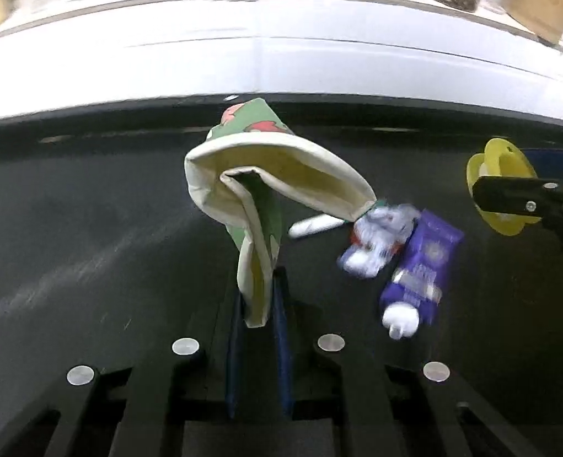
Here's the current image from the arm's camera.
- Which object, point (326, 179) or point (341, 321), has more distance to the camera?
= point (341, 321)
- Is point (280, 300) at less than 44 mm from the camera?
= Nope.
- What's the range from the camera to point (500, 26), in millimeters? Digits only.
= 302
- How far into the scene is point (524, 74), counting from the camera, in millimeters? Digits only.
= 356
